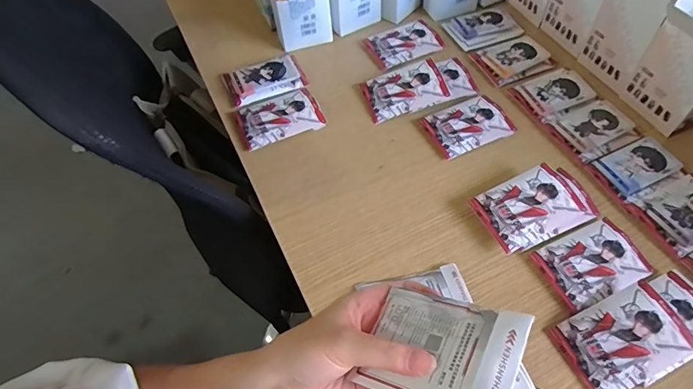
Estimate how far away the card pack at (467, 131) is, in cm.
52.8
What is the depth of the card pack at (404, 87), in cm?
55.3
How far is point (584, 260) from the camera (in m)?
0.421
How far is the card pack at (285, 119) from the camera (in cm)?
53.7
